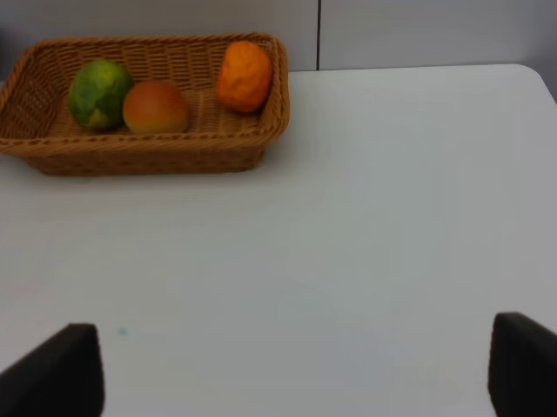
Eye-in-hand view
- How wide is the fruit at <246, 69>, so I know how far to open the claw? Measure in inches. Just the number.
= 2.1
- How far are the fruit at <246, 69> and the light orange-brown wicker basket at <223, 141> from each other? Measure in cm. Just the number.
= 10.6
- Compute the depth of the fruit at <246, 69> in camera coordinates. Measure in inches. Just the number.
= 21.5
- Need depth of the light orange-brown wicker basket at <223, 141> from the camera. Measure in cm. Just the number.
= 48.2
